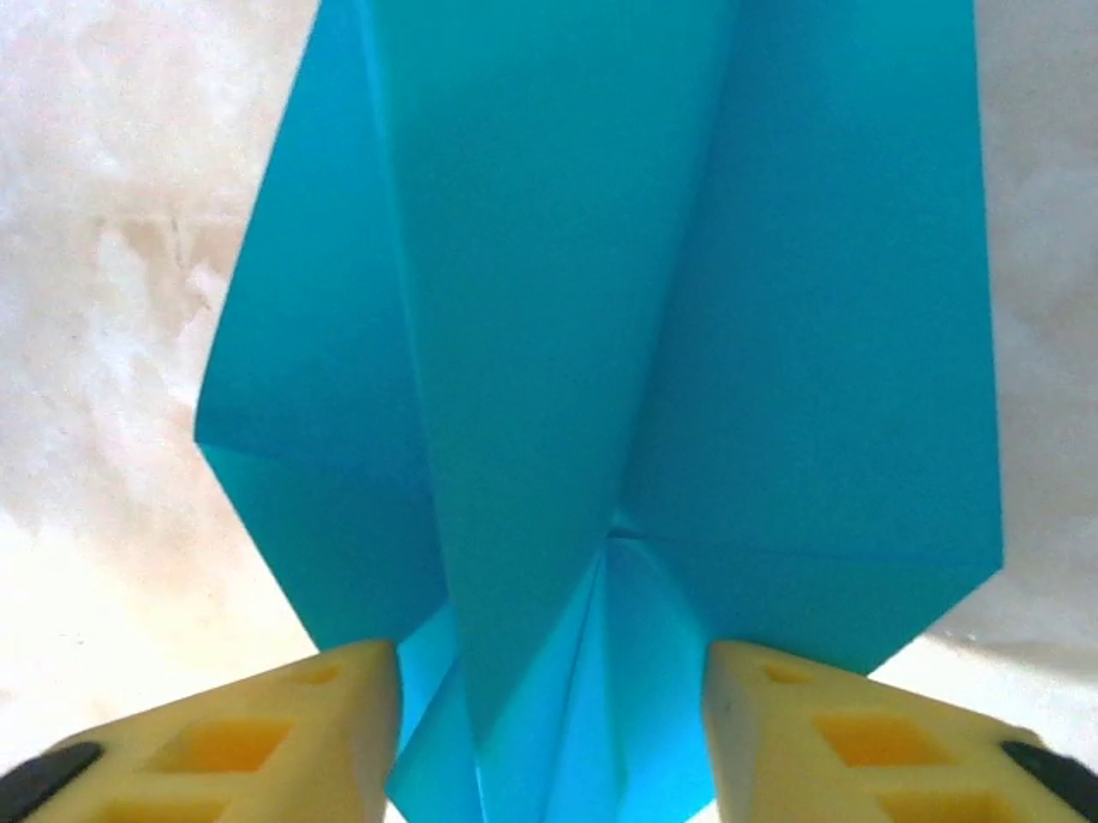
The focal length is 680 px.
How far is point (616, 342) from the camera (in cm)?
8.1
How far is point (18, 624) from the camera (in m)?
0.17
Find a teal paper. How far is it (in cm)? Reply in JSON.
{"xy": [601, 376], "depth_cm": 8.1}
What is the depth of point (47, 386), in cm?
14.3
